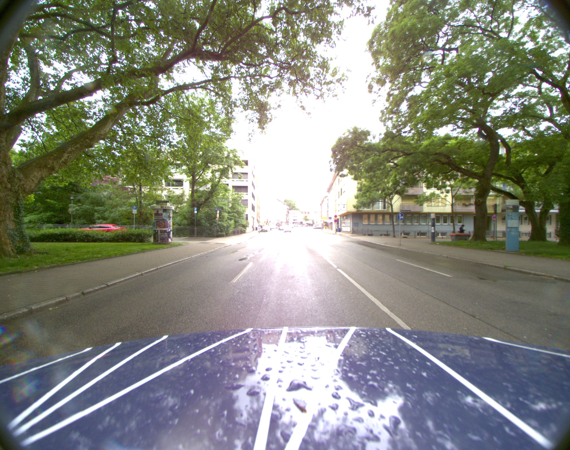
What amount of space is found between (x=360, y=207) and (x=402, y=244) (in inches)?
482

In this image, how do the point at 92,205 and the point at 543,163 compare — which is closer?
the point at 543,163

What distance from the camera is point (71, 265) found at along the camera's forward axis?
7.37 metres

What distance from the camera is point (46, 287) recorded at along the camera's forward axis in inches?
210

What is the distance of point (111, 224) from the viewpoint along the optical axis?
79.6 ft

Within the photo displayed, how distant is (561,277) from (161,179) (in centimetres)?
2348

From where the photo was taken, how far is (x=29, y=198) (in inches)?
305

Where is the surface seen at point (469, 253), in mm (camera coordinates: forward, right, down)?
(11405, 10457, 1504)

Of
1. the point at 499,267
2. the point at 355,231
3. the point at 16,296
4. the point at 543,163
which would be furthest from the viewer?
the point at 355,231

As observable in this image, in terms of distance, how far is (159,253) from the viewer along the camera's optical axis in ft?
37.2

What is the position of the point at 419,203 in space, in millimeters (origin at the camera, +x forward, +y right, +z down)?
(28340, 18810, -3423)

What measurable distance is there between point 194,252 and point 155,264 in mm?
3666

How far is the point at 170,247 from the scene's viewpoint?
13.6 metres

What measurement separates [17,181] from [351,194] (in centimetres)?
3359

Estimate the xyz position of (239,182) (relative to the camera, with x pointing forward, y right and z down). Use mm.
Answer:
(45912, -10626, -10348)

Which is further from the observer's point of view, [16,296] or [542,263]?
[542,263]

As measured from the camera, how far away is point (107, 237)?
1650cm

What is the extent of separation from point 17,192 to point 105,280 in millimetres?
5151

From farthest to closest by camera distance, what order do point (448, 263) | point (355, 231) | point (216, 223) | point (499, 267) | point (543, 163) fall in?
point (355, 231)
point (216, 223)
point (543, 163)
point (448, 263)
point (499, 267)

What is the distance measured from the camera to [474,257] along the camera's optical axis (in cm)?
1023

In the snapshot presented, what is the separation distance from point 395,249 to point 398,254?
2787 mm

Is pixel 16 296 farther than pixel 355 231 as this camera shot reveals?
No

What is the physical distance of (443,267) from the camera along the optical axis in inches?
332
